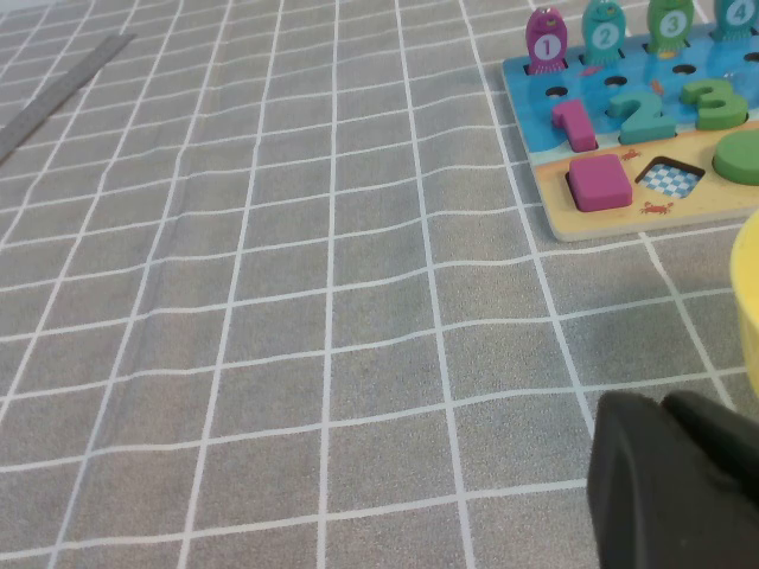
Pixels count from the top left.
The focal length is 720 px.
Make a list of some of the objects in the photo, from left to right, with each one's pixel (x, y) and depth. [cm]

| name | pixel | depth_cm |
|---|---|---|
| gray metal strip | [42, 107] | 54.2 |
| pink number one piece | [546, 30] | 41.6 |
| pink number one piece | [571, 115] | 37.7 |
| pink square puzzle piece | [597, 183] | 33.2 |
| teal number peg | [604, 21] | 41.3 |
| teal number peg | [644, 121] | 36.2 |
| wooden number puzzle board | [675, 183] | 33.4 |
| green number three piece | [716, 103] | 36.4 |
| green number peg | [719, 107] | 36.1 |

